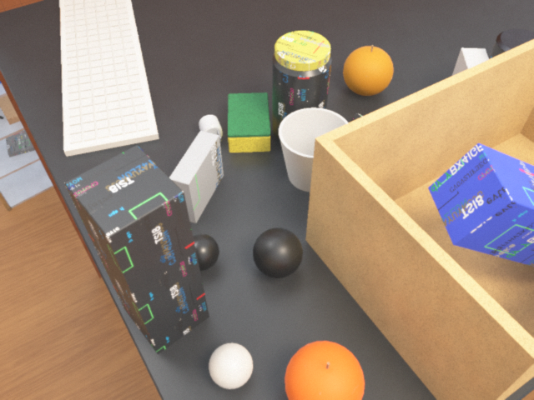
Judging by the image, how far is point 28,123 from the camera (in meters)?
0.755

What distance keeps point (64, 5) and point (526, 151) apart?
32.61 inches

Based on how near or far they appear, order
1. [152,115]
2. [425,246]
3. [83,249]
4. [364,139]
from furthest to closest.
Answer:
[83,249]
[152,115]
[364,139]
[425,246]

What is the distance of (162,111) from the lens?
0.771 metres

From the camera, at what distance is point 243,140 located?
69.4cm

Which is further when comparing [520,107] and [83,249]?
[83,249]

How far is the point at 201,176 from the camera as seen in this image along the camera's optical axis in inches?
23.92

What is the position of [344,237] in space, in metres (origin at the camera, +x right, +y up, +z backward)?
(0.080, -0.039, -0.522)

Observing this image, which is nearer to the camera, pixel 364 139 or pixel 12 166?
pixel 364 139

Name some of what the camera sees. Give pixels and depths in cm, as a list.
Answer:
- charger (210, 125): 70.1 cm
- box (199, 172): 60.0 cm

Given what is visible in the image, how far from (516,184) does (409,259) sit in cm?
11.9

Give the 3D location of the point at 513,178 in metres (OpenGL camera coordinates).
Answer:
(0.220, 0.019, -0.451)

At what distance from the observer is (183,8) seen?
96.0cm

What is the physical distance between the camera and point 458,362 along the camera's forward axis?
16.99 inches

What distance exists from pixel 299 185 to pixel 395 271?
0.752ft

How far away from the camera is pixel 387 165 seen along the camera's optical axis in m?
0.577

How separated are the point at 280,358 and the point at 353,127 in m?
0.247

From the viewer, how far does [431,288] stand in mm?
420
